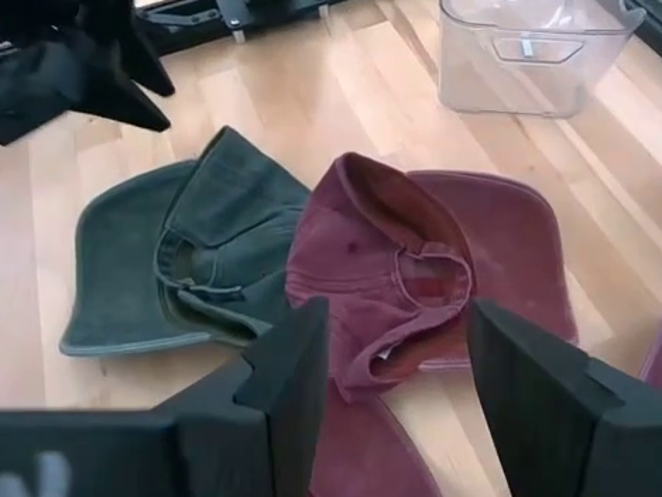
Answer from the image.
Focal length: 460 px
**Question:** Within the frame, could more equal-width items be lined up side by side to the right of the green hat at (179, 261) than to its left?
[A] no
[B] yes
**Answer:** [B]

**Question:** If the arm is centered on the red hat at (404, 277) and needs to be centered on the green hat at (179, 261), does it move left or right in the camera view?
[A] left
[B] right
**Answer:** [A]

